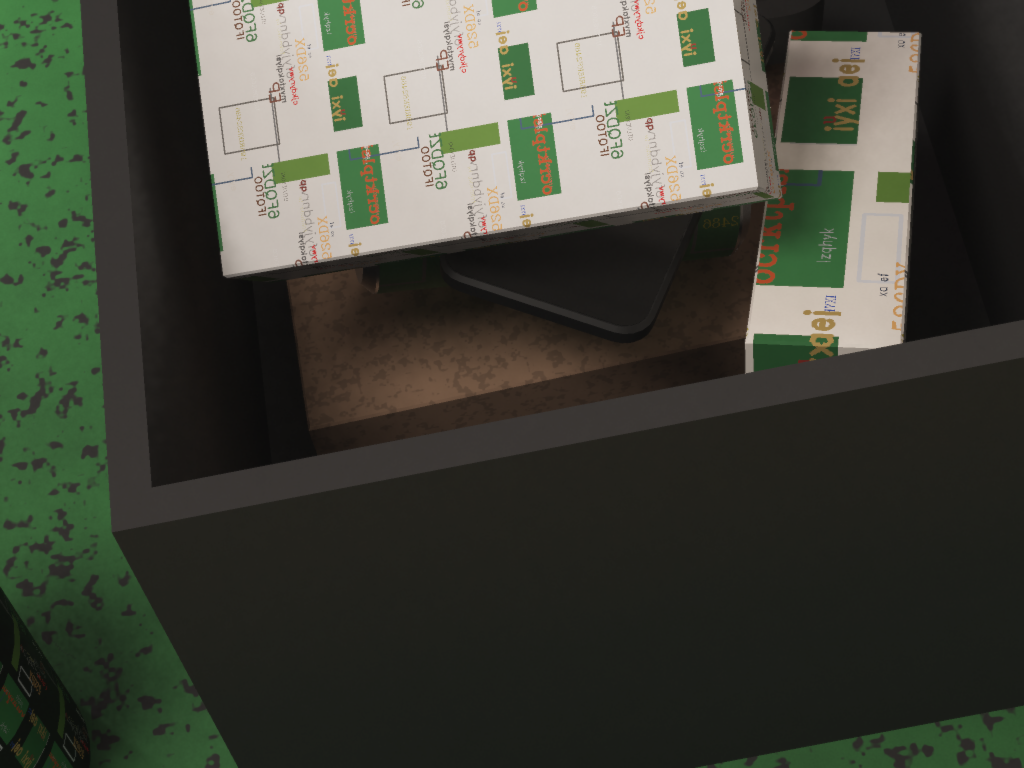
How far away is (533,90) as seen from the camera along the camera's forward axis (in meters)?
0.698

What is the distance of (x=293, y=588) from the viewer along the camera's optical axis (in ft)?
2.144

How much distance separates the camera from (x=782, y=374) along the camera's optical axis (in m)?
0.617

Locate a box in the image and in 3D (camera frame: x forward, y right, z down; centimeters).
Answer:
(838, 200), at (74.4, 10.5, -5.9)

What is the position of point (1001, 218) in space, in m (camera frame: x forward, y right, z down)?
(0.817, 0.173, -0.058)

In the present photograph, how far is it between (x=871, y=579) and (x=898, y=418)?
0.089 meters

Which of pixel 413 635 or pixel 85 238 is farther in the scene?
pixel 85 238

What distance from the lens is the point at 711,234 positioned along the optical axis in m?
0.791

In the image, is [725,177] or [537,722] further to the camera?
[537,722]

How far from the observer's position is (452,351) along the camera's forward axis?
816 mm

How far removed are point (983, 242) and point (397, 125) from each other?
0.257 meters

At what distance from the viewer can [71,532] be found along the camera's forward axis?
34.55 inches

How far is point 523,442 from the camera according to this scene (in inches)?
24.20

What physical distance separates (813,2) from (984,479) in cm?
26.1

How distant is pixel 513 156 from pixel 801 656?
184mm

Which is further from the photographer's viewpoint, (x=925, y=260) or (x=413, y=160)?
(x=925, y=260)

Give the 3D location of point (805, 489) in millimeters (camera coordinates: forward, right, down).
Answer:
(650, 82, 30)

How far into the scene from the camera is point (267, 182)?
2.379 ft
